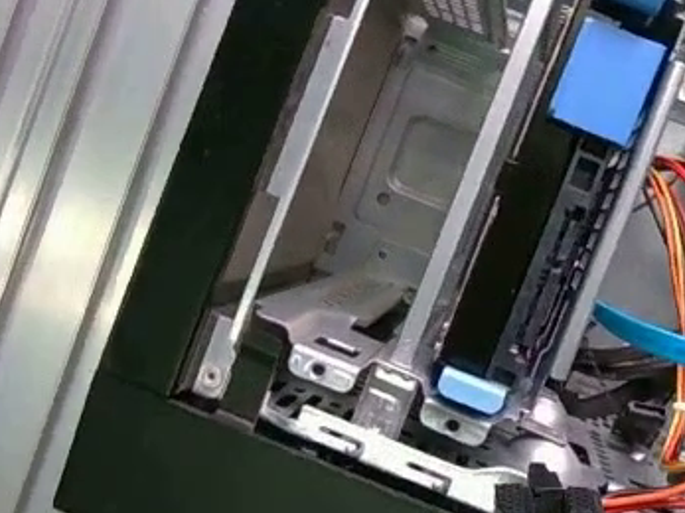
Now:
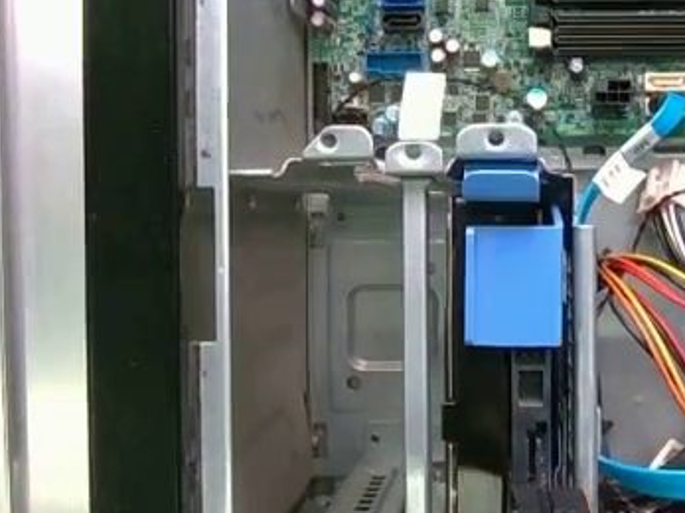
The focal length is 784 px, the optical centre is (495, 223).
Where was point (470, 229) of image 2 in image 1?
[589, 20]
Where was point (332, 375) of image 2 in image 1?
[367, 185]
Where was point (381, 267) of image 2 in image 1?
[447, 107]
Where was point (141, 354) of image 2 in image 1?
[287, 0]
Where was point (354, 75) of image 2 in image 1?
out of view
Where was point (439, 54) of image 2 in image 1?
out of view
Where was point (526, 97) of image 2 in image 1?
hidden
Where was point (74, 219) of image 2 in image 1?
out of view
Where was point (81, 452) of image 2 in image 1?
[119, 168]
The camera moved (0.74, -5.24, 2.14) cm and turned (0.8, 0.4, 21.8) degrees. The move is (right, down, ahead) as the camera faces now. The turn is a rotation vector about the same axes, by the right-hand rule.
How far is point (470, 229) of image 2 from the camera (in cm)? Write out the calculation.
Match in image 1: (589, 20)
Lens distortion: small
With the camera's turn undone = (589, 20) rotated by (-0.8, -0.4, -21.8) degrees = (504, 12)
Shift in y = 12 − 229 = -217 px
Pixels from centre = 12 − 223 = -211 px
Depth = (focal length × move down − pixels from centre × move ahead) / shift = (784 × (-5.24) − (-211) × 2.14) / (-217) = (-4108.16 − (-451.54)) / (-217) = -3656.62 / (-217) = 16.9 cm
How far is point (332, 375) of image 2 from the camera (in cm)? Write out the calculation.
Match in image 1: (367, 185)
Lens distortion: small
With the camera's turn undone = (367, 185) rotated by (-0.8, -0.4, -21.8) degrees = (359, 247)
Shift in y = 247 − 375 = -128 px
Pixels from centre = 247 − 223 = 24 px
Depth = (focal length × move down − pixels from centre × move ahead) / shift = (784 × (-5.24) − 24 × 2.14) / (-128) = (-4108.16 − 51.36) / (-128) = -4159.52 / (-128) = 32.5 cm
